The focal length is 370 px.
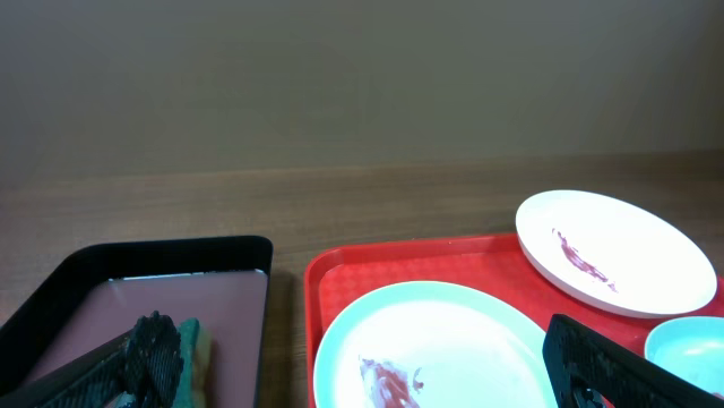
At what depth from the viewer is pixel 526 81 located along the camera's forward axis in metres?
0.60

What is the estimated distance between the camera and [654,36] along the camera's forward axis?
606 mm

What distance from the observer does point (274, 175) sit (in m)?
0.57

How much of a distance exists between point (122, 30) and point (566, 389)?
0.58m

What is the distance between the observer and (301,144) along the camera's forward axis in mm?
583

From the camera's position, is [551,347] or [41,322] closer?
[551,347]

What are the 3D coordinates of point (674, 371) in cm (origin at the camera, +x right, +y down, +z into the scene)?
(24.2, 12.9, 28.2)

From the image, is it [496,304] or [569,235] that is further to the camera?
[569,235]

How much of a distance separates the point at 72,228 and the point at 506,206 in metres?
0.55

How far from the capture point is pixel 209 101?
52.5 centimetres

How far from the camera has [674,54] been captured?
63.0 cm

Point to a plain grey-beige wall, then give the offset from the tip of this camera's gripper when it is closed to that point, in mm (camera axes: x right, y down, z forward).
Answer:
(362, 78), offset (0, -222, 455)

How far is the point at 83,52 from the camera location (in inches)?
18.35

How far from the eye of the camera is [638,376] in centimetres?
6.4

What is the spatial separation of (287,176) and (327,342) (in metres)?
0.34

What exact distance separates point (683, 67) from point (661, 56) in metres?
0.06

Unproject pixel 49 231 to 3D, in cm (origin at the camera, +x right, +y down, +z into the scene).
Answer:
(-36.8, 3.1, 42.6)

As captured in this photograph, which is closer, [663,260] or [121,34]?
[663,260]
